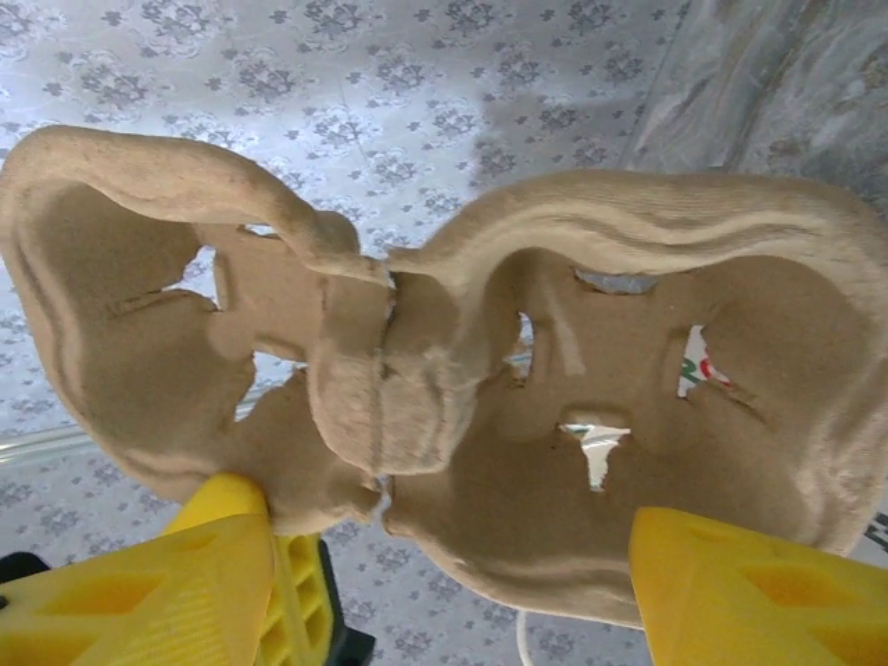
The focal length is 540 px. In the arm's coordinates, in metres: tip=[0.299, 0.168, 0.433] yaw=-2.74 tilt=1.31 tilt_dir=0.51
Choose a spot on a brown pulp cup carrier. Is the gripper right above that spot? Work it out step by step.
Brown pulp cup carrier: pixel (408, 394)
Going straight down, the gripper lands at: (803, 450)
Error right in the picture ~ -0.029 m
Error up in the picture ~ 0.010 m
Picture right, in the arm's axes = (cos(yaw), sin(yaw)) = (cos(-2.74), sin(-2.74)) = (-0.920, -0.391)
Picture up, in the arm's axes = (-sin(yaw), cos(yaw)) = (0.391, -0.920)
Move = error right * picture right + error up * picture up = -0.029 * (-0.920, -0.391) + 0.010 * (0.391, -0.920) = (0.031, 0.002) m
New position = tip + move = (0.299, 0.168) + (0.031, 0.002) = (0.330, 0.170) m
Distance to move = sqrt(0.031**2 + 0.002**2) = 0.031 m
Lined up (within 0.02 m)? 0.031 >= 0.02, so no
